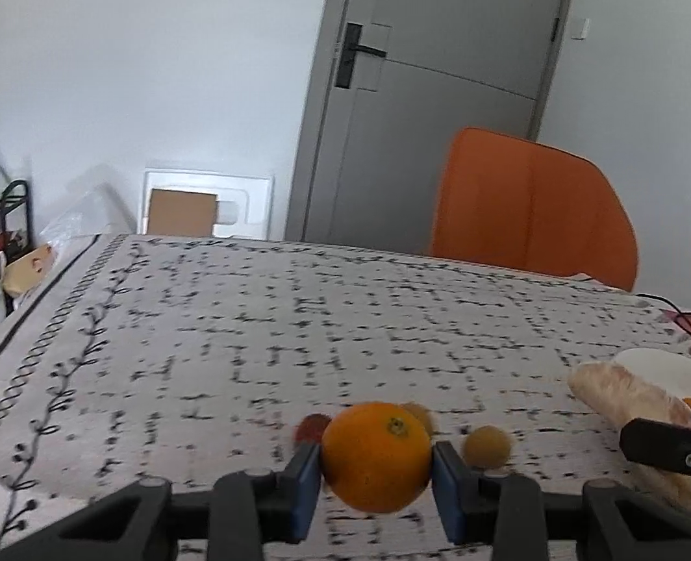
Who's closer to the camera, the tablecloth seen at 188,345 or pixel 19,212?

the tablecloth seen at 188,345

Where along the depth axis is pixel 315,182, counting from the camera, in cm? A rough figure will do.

approximately 171 centimeters

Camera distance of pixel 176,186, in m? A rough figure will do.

approximately 1.62 meters

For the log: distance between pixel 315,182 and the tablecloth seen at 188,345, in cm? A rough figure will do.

approximately 145 centimeters

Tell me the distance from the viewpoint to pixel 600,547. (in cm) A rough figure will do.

approximately 7 centimeters

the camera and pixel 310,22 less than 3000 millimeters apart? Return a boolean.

true

